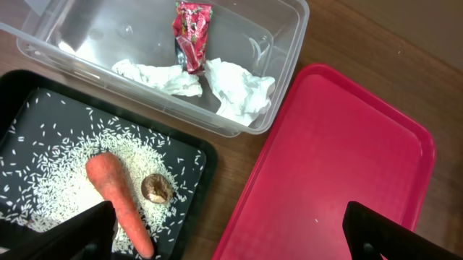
sideways alignment to the white tissue at (241, 89): Right: 1.3 centimetres
the carrot left or right of hand: Left
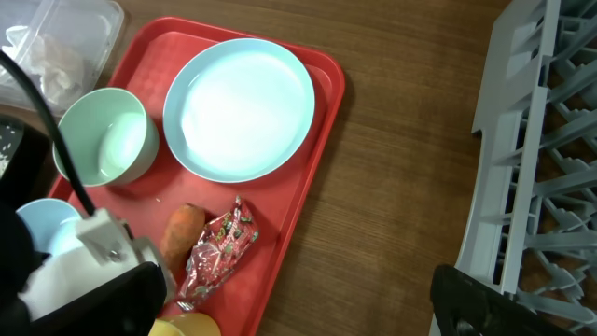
sideways alignment to the plate at (239, 106): Left: 7.2 centimetres
the carrot left or right of hand: Left
